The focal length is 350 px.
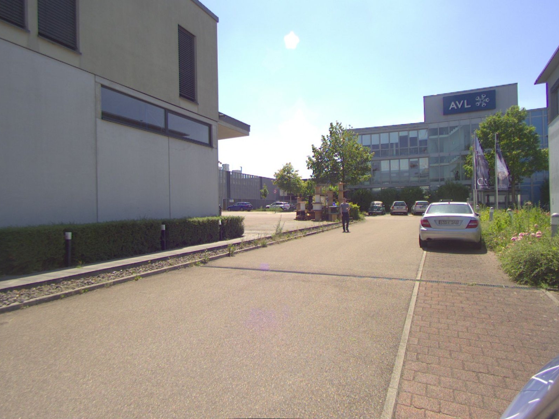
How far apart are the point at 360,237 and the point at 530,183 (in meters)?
37.4

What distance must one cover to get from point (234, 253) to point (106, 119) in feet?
17.3

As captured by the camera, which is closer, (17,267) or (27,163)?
(17,267)

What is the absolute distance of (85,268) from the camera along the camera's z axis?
6966 mm

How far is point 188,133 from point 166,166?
3656 millimetres

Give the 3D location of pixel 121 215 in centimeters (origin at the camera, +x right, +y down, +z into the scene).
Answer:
(-469, 16, 1013)

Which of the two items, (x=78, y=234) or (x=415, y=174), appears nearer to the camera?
(x=78, y=234)

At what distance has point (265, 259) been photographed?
30.9ft

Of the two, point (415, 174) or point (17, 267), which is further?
point (415, 174)

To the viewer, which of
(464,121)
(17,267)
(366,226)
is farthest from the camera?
(464,121)

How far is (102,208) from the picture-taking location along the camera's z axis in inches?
376

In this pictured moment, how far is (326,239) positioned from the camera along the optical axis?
14.4m

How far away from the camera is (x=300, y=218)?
28433mm

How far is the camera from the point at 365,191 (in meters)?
44.5

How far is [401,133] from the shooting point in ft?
154

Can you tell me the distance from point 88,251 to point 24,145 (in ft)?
9.04

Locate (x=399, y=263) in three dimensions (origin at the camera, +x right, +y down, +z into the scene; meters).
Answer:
(2.79, 1.22, 8.24)

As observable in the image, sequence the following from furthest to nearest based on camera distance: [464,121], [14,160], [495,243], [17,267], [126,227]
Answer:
[464,121] → [495,243] → [126,227] → [14,160] → [17,267]

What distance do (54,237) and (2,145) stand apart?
230 centimetres

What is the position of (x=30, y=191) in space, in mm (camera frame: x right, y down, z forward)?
(-5762, -402, 7778)

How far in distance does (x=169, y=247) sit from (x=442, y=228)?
26.9 feet

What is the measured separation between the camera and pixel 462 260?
28.1 feet

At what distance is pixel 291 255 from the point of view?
9.88m
